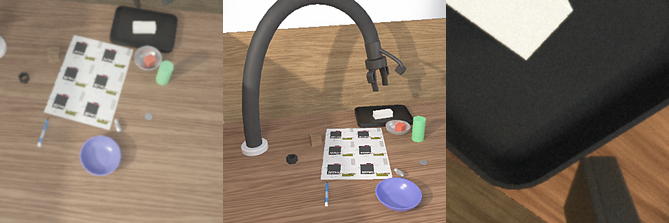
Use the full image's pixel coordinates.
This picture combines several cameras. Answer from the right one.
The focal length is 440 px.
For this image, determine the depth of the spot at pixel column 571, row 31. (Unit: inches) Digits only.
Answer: 8.7
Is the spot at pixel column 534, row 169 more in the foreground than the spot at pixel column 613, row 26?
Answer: no
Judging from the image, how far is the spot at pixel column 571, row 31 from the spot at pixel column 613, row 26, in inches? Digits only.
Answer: 0.8
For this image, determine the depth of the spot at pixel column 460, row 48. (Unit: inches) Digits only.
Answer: 8.5
